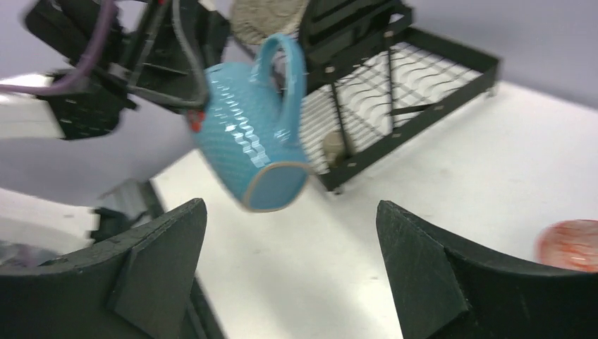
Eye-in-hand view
What is the distance between the camera and the light-blue mug at x=247, y=141? Tell me briefly. -> About 198 millimetres.
How should I move, left or right, to get my gripper in line with the light-blue mug at x=247, y=141? Tell me briefly. -> That's left.
